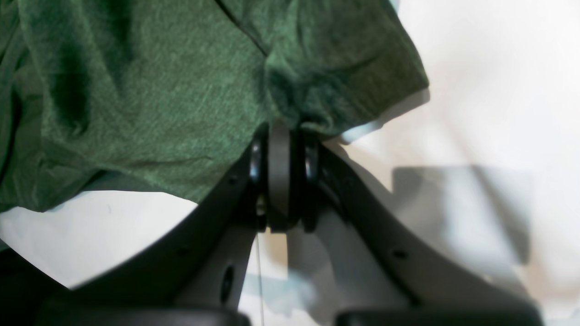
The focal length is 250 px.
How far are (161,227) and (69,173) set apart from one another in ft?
0.318

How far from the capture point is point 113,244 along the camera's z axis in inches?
8.19

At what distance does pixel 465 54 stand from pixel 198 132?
5.04 inches

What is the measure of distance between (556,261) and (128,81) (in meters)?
0.227

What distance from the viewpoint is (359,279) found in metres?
0.066

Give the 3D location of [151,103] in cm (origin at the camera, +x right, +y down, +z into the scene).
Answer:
(-8.5, -3.6, 15.4)

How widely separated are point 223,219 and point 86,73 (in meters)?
0.169

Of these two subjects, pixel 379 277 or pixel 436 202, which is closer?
pixel 379 277

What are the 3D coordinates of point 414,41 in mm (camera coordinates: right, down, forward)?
(47, -46, 95)

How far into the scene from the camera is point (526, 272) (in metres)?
0.095

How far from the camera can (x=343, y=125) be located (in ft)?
0.349

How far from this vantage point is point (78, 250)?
0.236 meters

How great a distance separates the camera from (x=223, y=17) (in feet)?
0.416

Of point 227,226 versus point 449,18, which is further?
point 449,18

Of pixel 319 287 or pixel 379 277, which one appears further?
pixel 319 287

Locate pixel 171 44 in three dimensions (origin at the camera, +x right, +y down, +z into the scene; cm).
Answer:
(-6.7, -6.7, 14.1)

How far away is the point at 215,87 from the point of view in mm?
135

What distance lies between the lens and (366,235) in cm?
6.2

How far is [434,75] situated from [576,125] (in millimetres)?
47

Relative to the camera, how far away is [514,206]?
0.093m

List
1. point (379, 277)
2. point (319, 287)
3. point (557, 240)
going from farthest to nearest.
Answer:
point (319, 287), point (557, 240), point (379, 277)

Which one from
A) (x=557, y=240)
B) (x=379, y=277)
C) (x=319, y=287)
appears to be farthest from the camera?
(x=319, y=287)
